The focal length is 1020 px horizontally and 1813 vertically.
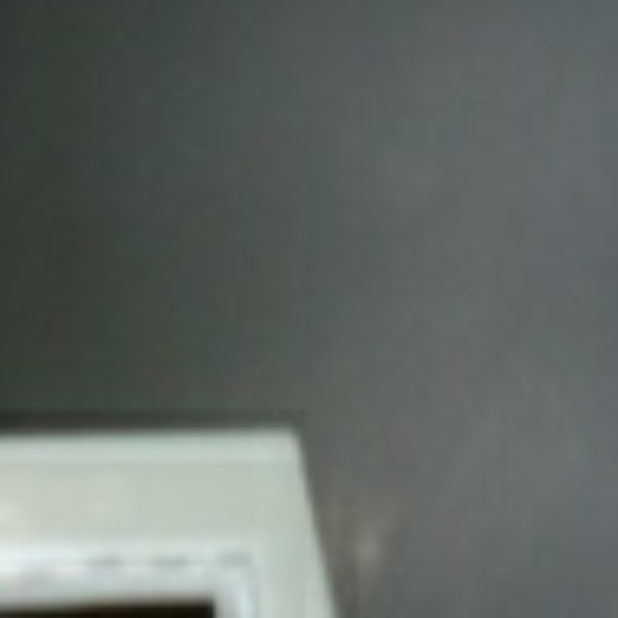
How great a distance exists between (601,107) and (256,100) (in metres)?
0.050

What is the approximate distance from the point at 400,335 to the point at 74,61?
51 mm

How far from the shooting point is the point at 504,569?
0.159 metres

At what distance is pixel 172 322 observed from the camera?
0.137m

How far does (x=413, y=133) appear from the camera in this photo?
0.471 ft

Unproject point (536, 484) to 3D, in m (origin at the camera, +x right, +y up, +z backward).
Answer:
(0.033, -0.015, -0.158)

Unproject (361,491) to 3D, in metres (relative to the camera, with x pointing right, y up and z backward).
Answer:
(0.007, -0.015, -0.150)

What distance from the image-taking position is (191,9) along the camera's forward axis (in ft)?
0.431

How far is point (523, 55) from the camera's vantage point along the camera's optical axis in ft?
0.481

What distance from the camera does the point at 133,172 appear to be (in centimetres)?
13.2

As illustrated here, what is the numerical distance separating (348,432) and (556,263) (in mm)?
33

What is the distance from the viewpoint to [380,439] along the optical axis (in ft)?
0.490

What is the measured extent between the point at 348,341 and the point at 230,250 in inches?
0.74

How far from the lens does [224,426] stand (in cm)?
14.2

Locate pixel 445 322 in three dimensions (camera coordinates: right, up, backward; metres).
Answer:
(0.019, -0.001, -0.149)

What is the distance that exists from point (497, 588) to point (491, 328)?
23 mm

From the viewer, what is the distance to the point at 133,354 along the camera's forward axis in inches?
5.36
